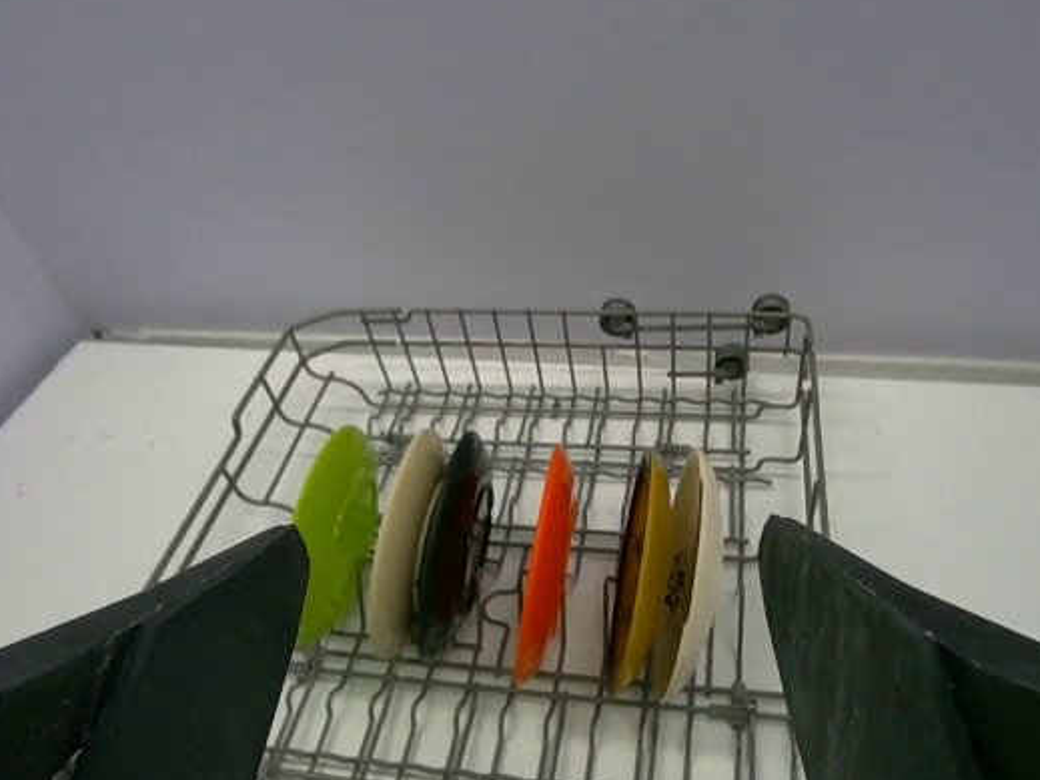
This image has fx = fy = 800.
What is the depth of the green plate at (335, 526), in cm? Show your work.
Real size: about 12.5 cm
Edges: (335, 432), (335, 626)
Size in pixels = 626 - 432 = 194 px
Depth = focal length * real size / size in pixels = 800 * 12.5 / 194 = 51.5 cm
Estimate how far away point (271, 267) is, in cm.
75.8
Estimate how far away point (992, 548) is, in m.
0.534
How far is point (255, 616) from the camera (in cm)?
12.6
